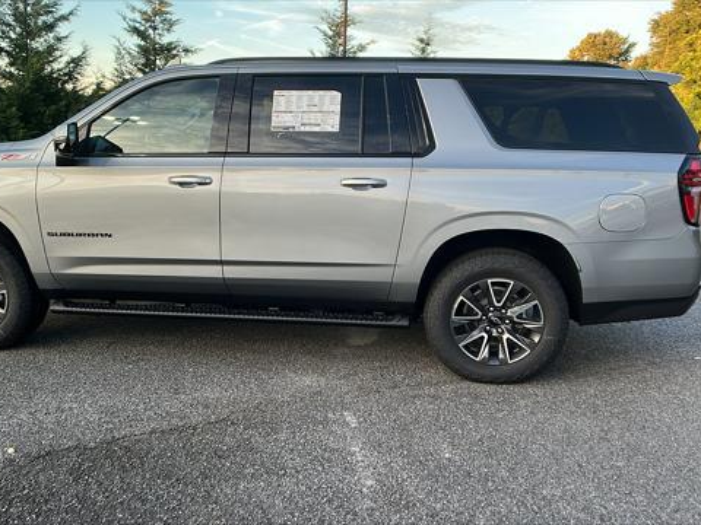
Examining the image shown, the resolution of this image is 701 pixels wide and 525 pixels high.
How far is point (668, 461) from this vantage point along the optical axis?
300 cm

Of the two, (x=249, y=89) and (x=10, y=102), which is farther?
(x=10, y=102)

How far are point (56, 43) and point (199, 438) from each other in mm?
14025

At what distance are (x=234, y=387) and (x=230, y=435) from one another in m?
0.61

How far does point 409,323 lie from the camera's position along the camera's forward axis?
3.79m

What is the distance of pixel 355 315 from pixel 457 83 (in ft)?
5.16

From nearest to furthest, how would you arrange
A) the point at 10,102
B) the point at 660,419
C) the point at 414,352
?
the point at 660,419 < the point at 414,352 < the point at 10,102

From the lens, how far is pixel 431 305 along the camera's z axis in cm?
378

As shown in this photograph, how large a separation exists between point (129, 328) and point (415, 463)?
8.83ft

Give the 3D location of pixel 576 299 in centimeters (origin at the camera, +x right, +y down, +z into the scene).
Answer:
(138, 23, 381)

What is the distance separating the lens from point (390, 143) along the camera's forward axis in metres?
3.69

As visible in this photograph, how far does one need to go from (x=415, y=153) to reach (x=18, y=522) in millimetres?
2758

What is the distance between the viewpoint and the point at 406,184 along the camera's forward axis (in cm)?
361

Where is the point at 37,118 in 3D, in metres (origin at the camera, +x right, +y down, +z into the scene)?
(-7.31, -3.36, 13.56)

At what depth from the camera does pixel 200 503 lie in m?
2.45

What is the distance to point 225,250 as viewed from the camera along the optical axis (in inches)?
147

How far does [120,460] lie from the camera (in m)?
2.74

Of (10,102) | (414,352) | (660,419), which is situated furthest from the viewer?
(10,102)

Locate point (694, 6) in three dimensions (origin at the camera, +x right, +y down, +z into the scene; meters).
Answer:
(24.36, -18.23, 44.82)

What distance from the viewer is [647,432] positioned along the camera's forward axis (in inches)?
129

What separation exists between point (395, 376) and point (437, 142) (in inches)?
58.5

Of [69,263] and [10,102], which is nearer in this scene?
[69,263]

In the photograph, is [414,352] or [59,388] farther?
[414,352]
